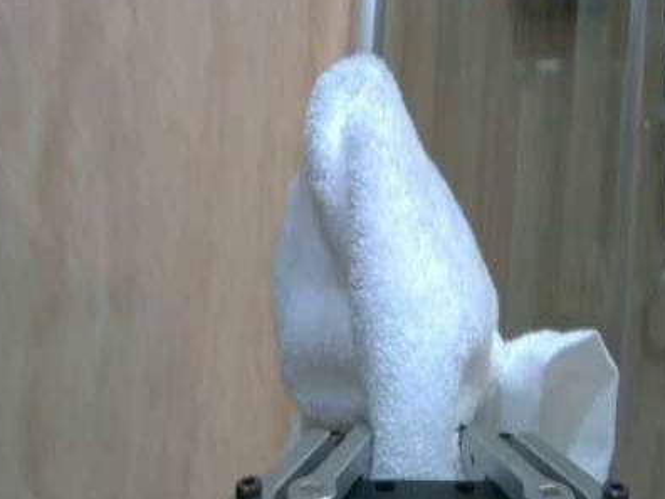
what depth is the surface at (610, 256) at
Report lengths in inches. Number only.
22.8
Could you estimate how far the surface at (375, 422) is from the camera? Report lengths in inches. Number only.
6.3
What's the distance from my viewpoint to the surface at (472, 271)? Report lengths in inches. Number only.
6.9
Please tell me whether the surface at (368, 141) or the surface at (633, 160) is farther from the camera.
surface at (633, 160)
